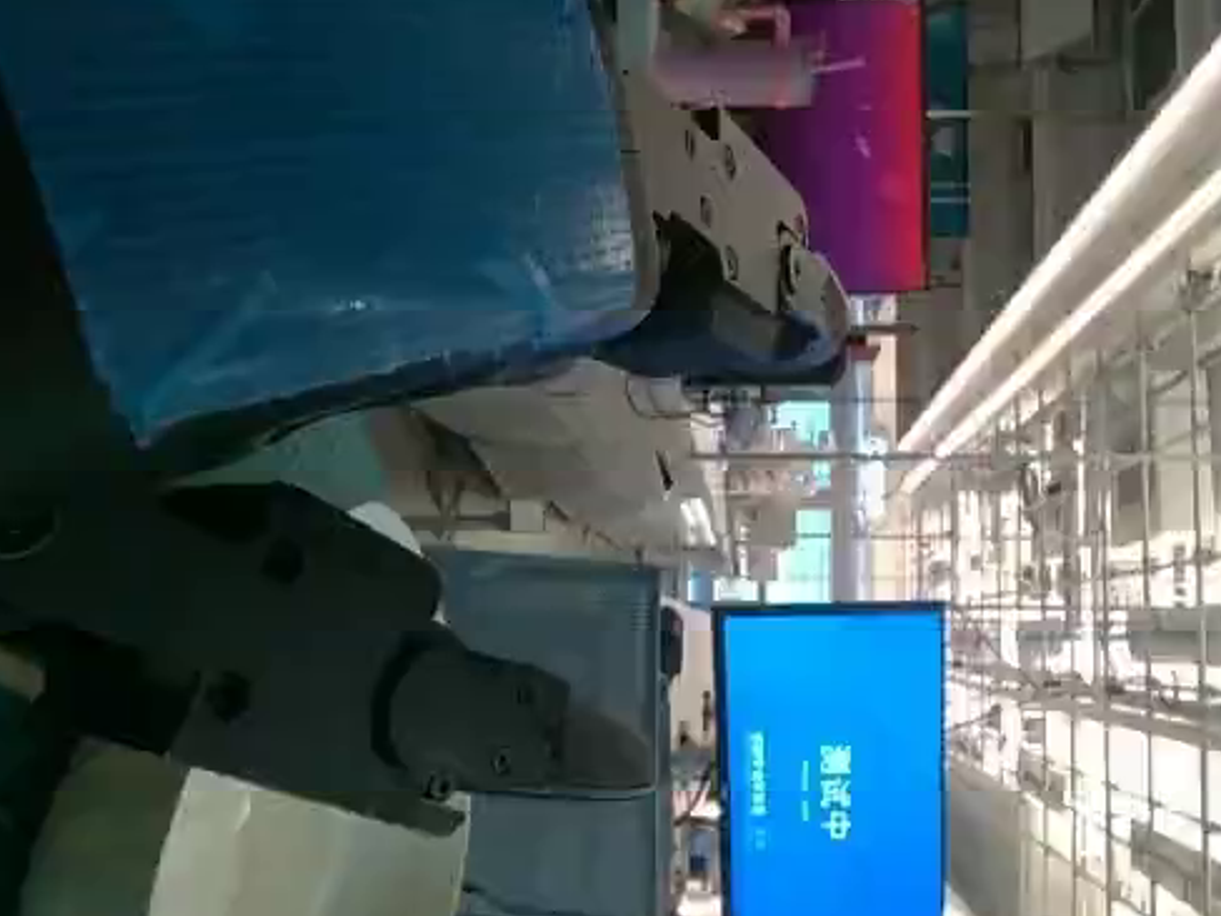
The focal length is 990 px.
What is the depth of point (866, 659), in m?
1.630
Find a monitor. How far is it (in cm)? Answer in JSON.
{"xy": [829, 689], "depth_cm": 163.9}
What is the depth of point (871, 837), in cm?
166.8
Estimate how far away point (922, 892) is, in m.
1.670
